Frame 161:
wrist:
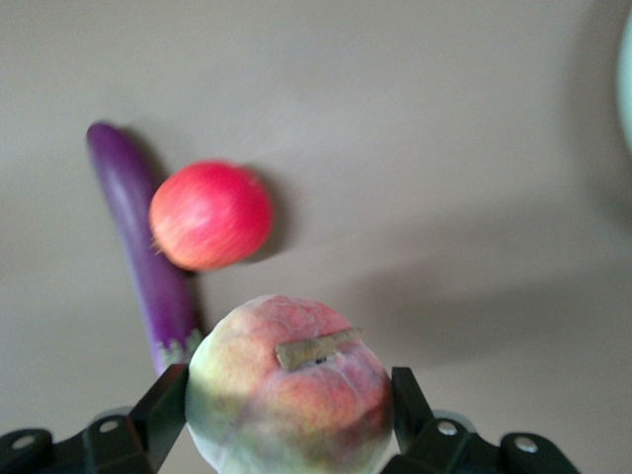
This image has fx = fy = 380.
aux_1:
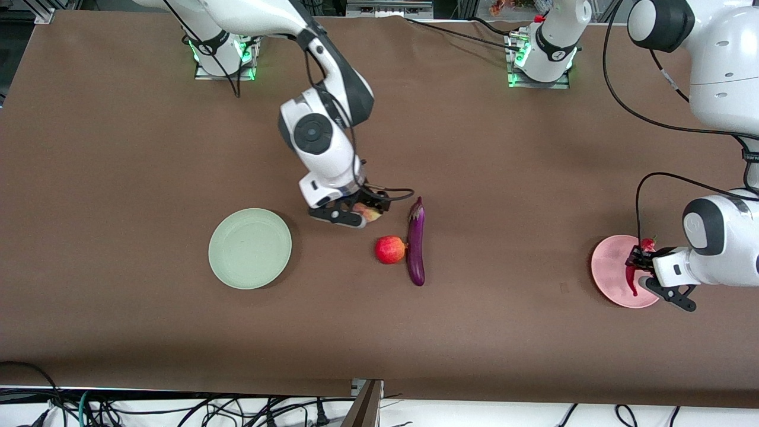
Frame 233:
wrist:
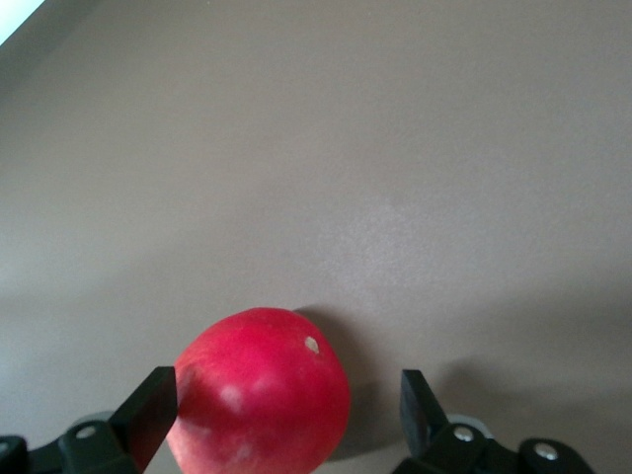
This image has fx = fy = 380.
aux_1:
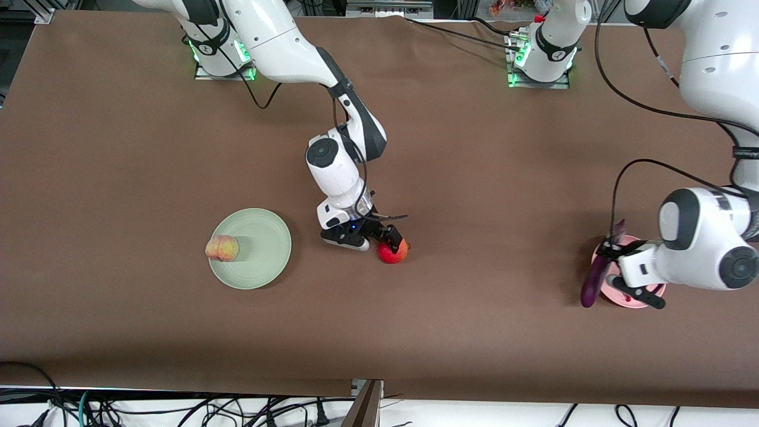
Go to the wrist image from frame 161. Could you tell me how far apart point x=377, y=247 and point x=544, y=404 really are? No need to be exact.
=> 17 centimeters
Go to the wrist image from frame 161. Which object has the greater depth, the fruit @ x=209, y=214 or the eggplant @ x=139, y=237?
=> That's the eggplant.
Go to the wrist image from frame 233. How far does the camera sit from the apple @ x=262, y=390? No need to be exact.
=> Its depth is about 14 centimeters.
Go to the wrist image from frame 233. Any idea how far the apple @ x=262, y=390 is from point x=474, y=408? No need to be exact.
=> ~9 centimeters
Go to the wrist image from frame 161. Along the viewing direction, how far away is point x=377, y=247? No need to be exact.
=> Close to 29 centimeters.
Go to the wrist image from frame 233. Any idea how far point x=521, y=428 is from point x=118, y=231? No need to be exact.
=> Looks like 27 centimeters.
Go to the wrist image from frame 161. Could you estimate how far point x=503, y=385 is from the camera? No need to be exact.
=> It's roughly 28 centimeters from the lens.
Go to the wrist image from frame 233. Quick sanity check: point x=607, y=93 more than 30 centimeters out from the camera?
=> no
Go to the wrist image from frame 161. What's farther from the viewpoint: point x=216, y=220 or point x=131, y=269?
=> Farther: point x=131, y=269
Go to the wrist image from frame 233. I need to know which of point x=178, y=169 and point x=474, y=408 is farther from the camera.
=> Point x=178, y=169 is further.
